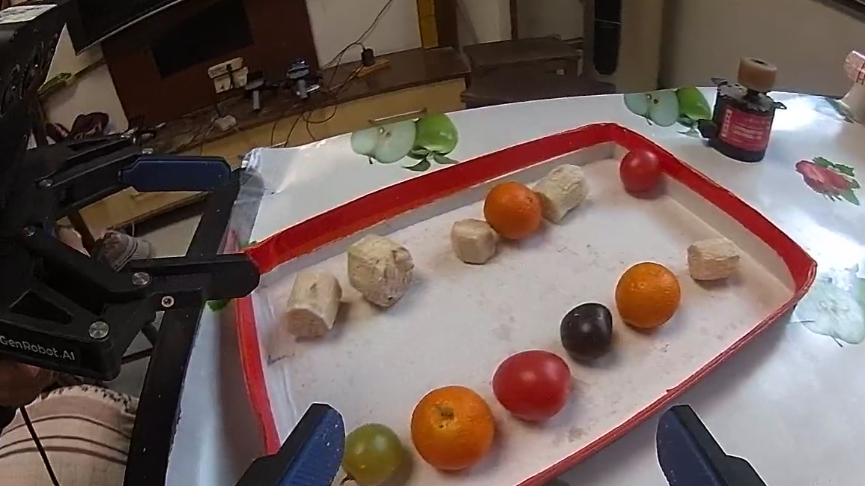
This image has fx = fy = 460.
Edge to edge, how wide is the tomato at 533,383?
The tomato at 533,383 has a width of 1.3 inches.

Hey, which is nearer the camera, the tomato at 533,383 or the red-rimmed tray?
Depth-wise, of the tomato at 533,383 and the red-rimmed tray, the nearer is the tomato.

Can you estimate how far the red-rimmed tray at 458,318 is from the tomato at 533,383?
Going straight from the tomato at 533,383 to the red-rimmed tray at 458,318 covers 2.8 inches.

